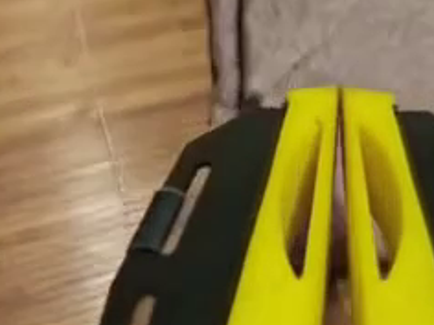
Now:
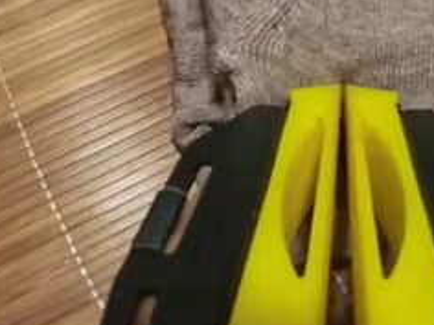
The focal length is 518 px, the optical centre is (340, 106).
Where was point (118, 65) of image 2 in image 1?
[182, 92]
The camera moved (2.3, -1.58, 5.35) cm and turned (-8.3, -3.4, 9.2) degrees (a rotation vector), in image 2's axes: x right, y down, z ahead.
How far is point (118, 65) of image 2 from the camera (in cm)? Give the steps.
Same point in image 1: (182, 92)
Lens distortion: too large to triangulate
Depth ≈ 18.8 cm
